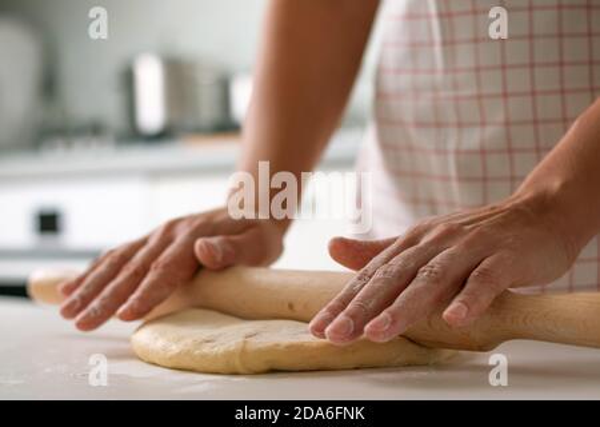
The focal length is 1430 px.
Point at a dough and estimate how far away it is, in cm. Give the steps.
Position in the image: (260, 346)
Edges: (132, 338), (447, 356)
Size in pixels = √((447 − 132)² + (356 − 338)²) = 316 px
Physical size ≈ 23.0 cm
Distance = focal length × physical size ÷ size in pixels = 1430 × 23.0 ÷ 316 = 104.1 cm
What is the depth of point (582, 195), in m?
1.080
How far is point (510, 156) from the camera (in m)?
1.334
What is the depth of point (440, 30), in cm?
136.3
